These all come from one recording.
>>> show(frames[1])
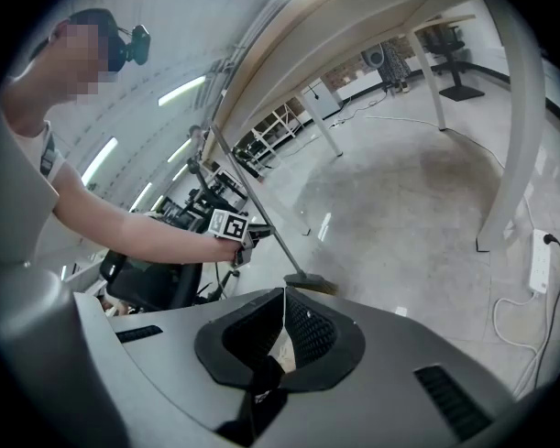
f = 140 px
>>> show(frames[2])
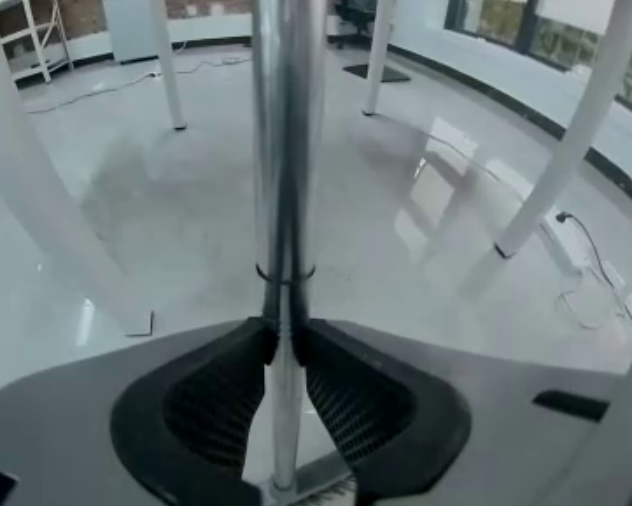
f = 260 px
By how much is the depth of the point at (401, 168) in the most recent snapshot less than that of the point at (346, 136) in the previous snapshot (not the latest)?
0.40 meters.

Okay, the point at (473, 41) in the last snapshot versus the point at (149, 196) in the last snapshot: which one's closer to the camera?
The point at (149, 196) in the last snapshot.

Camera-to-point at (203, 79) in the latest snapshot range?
Approx. 1.30 meters.

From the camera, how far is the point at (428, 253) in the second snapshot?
Approx. 0.64 meters.

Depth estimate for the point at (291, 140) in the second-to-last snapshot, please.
Approx. 2.83 meters.

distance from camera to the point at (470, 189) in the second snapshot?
Approx. 0.82 meters.

